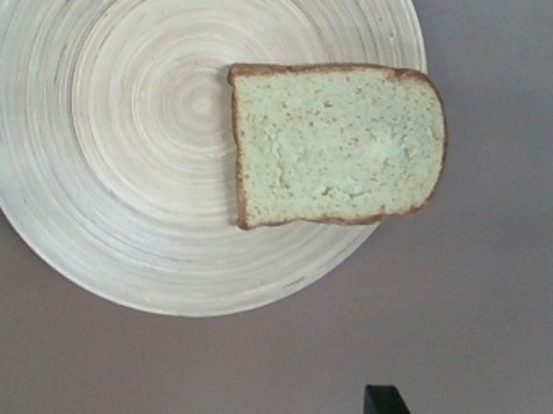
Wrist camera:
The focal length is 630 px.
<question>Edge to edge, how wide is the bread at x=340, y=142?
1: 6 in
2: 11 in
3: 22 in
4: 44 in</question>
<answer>1</answer>
